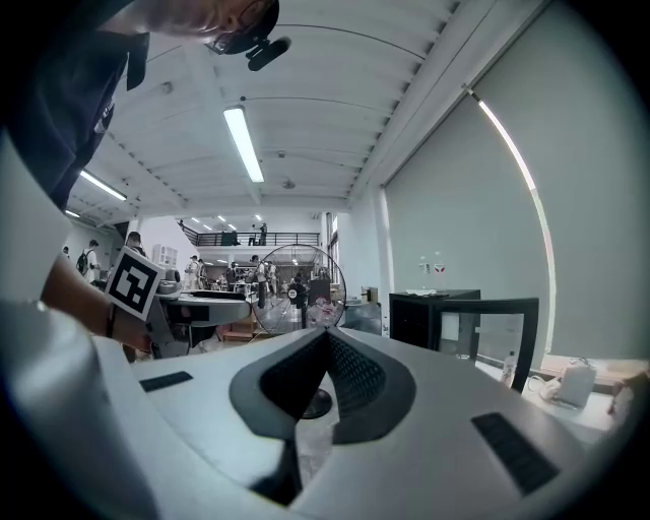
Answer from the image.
> Of the two, the point at 323,328 and the point at 380,326, which one is farther back?
(1) the point at 323,328
(2) the point at 380,326
(2) the point at 380,326
> Tell me the distance between the point at 242,323 and the point at 323,328.
(1) 10.46 m
(2) 3.32 m
(3) 5.90 m
(4) 1.87 m
(2) 3.32 m
> Could you work out the distance between the point at 252,211 and the point at 377,146?
(1) 11.00 m
(2) 21.22 m
(3) 5.70 m
(4) 2.95 m
(4) 2.95 m
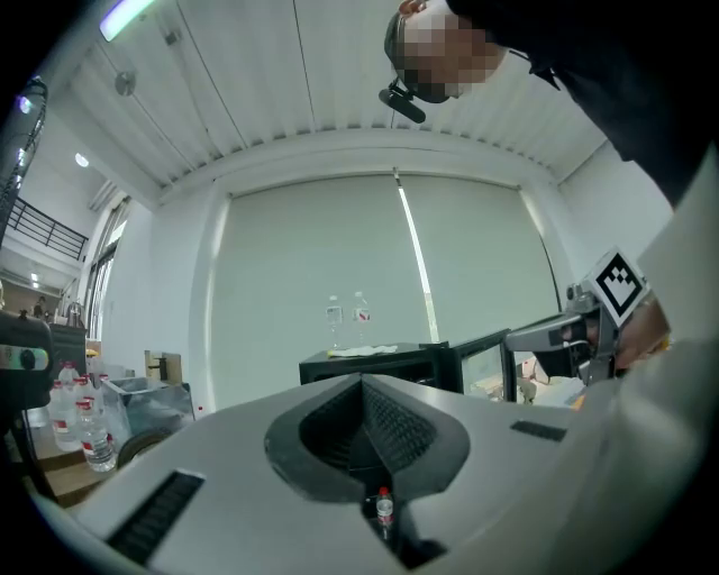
> Of the two, the point at 333,136 and the point at 502,337, which one is farther back?
(1) the point at 333,136
(2) the point at 502,337
(1) the point at 333,136
> Tell me the distance between the point at 502,337 and the point at 333,136.
(1) 0.94 m
(2) 9.77 m
(3) 2.05 m
(4) 4.48 m
(3) 2.05 m
> Could you work out the distance between the point at 381,310 and the point at 425,321?
(1) 0.10 m
(2) 0.19 m
(3) 0.06 m
(4) 0.34 m
(4) 0.34 m
